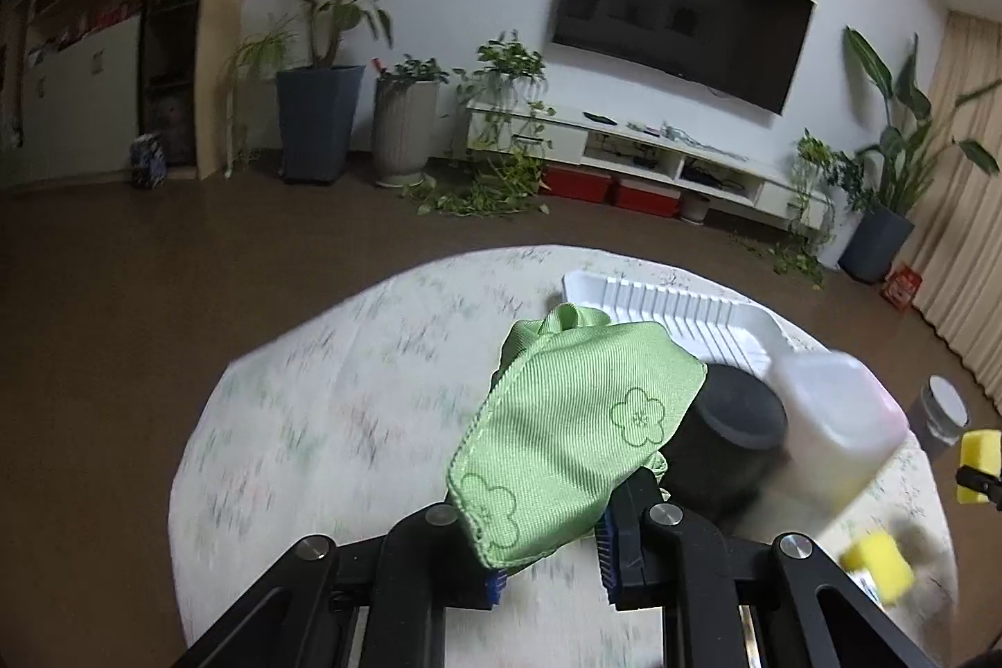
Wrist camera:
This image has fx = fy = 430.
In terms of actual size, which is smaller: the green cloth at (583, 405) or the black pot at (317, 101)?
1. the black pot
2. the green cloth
2.
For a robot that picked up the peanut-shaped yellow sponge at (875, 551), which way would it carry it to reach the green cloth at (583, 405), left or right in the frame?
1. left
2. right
1.
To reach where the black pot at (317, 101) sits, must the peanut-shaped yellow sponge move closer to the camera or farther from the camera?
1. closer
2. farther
2.
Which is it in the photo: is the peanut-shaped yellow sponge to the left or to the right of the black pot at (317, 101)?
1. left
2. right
2.
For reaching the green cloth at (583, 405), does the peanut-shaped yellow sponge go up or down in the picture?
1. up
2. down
1.
